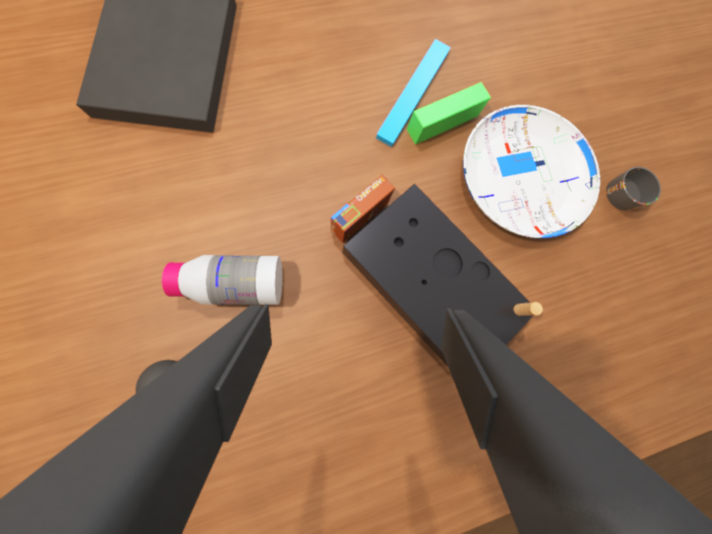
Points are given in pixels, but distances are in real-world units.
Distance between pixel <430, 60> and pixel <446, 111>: 0.08 meters
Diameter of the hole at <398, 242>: 0.01 meters
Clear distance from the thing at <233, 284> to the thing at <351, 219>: 0.06 meters
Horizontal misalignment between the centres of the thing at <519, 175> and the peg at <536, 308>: 0.15 meters
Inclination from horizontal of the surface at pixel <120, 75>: 0°
